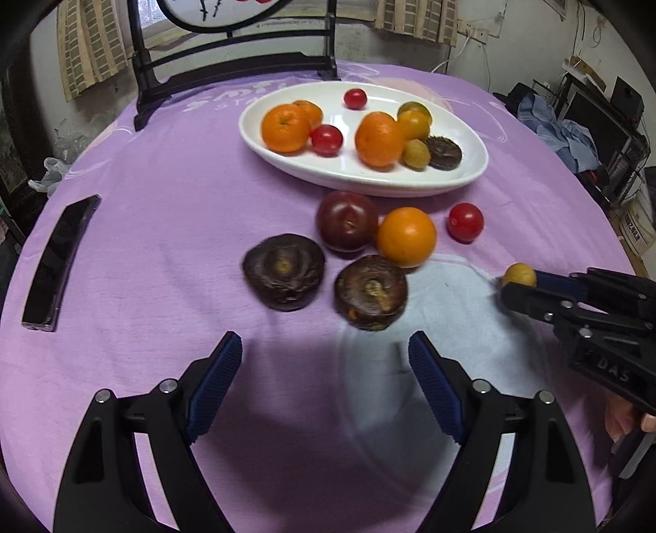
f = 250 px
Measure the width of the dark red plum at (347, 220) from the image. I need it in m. About 0.036 m across.
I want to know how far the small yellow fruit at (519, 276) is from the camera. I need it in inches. 5.0 in from the camera.
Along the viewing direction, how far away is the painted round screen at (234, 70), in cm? 32.0 cm, roughly.
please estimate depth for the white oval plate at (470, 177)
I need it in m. About 0.161 m from the camera.
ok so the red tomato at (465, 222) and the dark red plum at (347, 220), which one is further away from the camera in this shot The red tomato is farther.
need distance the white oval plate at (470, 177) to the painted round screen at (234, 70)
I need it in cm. Approximately 42.2 cm.
